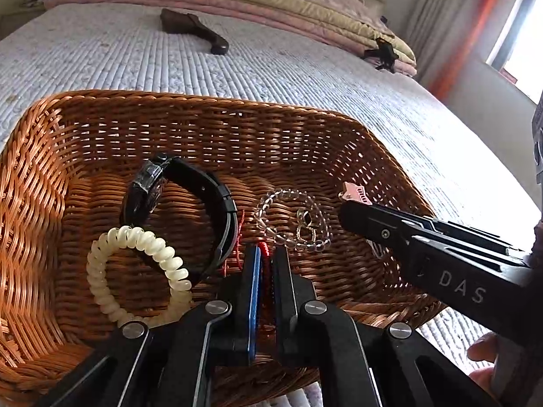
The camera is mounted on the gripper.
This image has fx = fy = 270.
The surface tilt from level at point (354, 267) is 6 deg.
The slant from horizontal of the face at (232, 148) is 70 deg.
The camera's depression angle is 43 deg.
